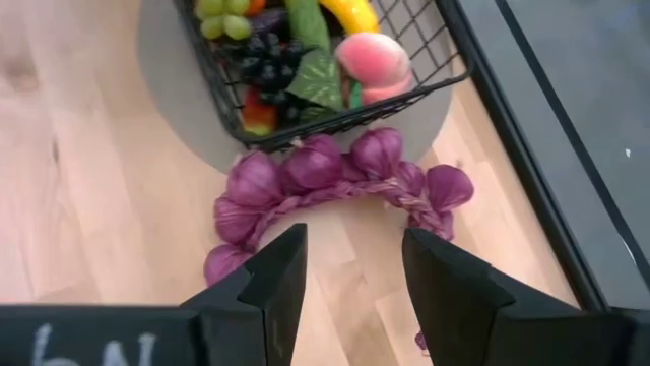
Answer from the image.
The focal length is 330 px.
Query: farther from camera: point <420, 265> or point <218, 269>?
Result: Point <218, 269>.
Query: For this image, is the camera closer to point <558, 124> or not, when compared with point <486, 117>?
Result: No.
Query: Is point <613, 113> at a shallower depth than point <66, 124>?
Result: No.
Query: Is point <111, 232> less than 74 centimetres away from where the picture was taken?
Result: Yes.
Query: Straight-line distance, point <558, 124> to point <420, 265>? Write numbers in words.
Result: One hundred eighty-six centimetres.
